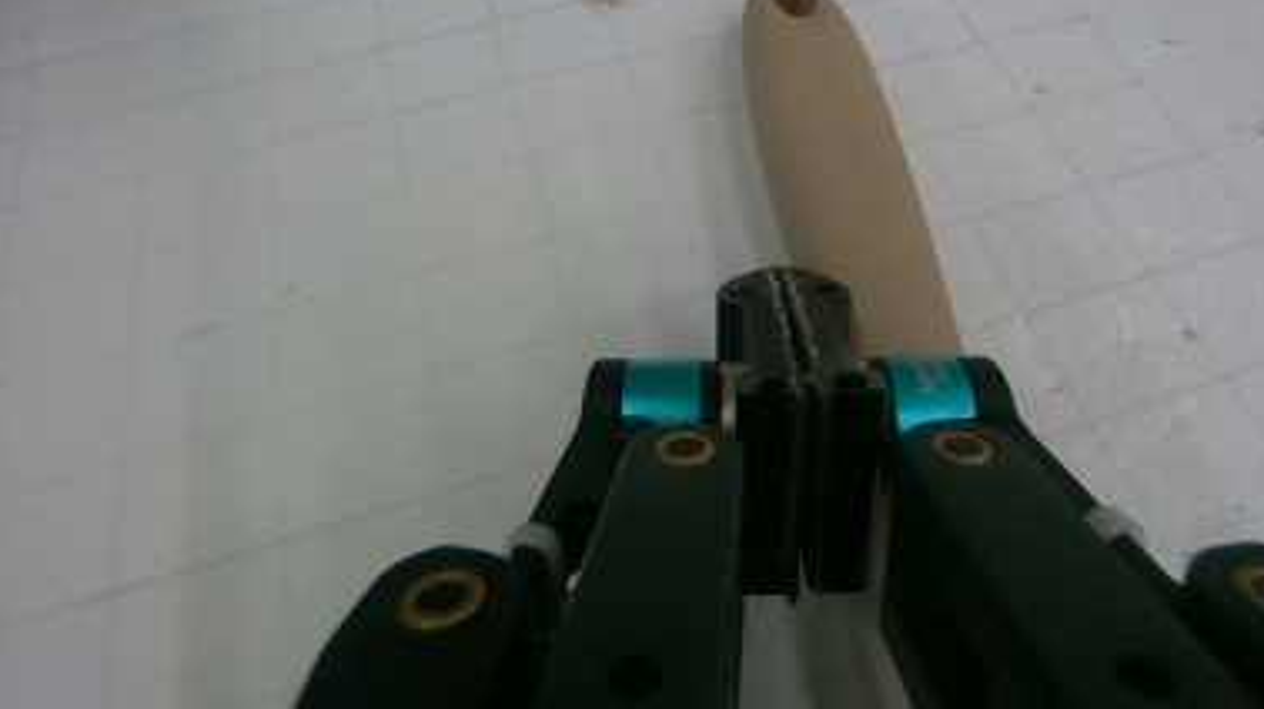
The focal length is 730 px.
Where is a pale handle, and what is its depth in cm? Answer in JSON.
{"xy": [847, 205], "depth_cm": 9.9}
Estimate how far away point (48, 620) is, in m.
0.100
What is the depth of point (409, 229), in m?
0.131
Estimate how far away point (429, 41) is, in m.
0.154
